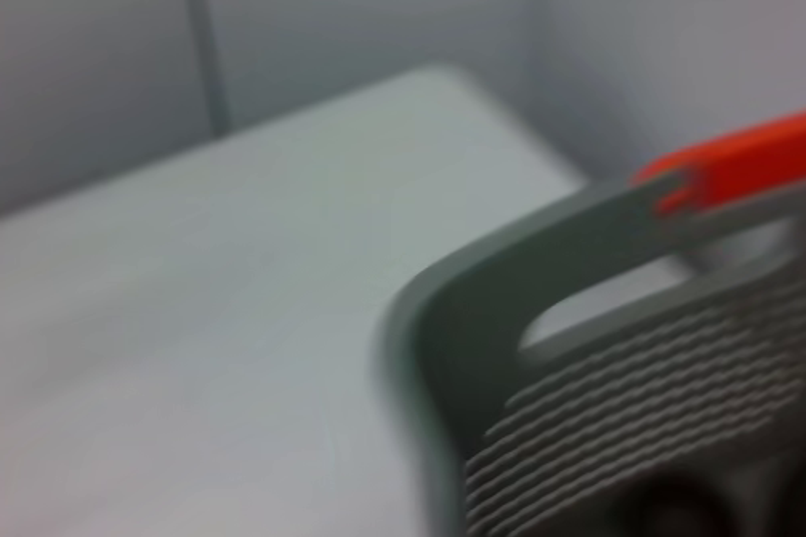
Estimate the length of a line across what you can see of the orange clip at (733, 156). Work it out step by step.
Physical span ≈ 2.4 cm
Opposite edges: (726, 133), (746, 196)
Span in pixels = √((746 − 726)² + (196 − 133)²) = 66 px
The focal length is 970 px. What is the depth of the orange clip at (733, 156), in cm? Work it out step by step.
Distance from the camera = focal length × physical span ÷ span in pixels = 970 × 2.4 ÷ 66 = 35.3 cm
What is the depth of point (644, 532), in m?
0.437
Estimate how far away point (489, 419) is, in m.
0.372
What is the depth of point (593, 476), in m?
0.427
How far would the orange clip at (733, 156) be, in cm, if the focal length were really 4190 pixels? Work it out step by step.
Distance from the camera = focal length × physical span ÷ span in pixels = 4190 × 2.4 ÷ 66 = 152.4 cm
